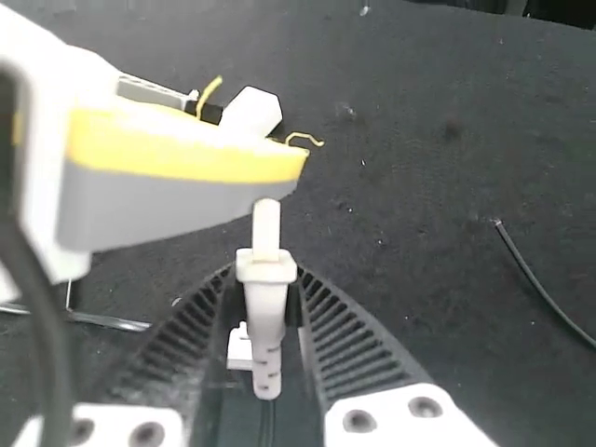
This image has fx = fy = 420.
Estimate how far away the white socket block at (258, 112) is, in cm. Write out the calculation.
True size ≈ 4.0 cm
Opposite edges: (227, 105), (281, 118)
Size in pixels = √((281 - 227)² + (118 - 105)²) = 56 px
Depth = focal length × true size / size in pixels = 420 × 4.0 / 56 = 30.0 cm
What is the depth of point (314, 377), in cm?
8.7
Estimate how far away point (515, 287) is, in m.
0.212
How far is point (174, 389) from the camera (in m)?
0.081
